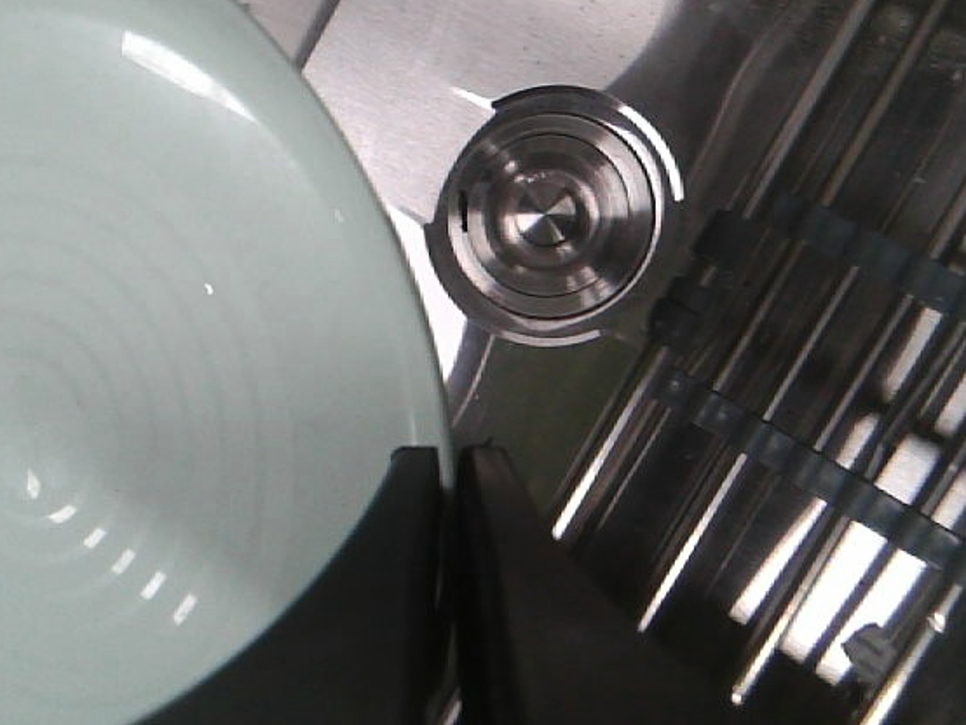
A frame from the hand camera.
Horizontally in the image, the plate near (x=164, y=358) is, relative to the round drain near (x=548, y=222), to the left.
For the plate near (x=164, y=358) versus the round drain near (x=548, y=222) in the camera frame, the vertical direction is down.
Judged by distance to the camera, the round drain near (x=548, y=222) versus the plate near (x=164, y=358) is farther.
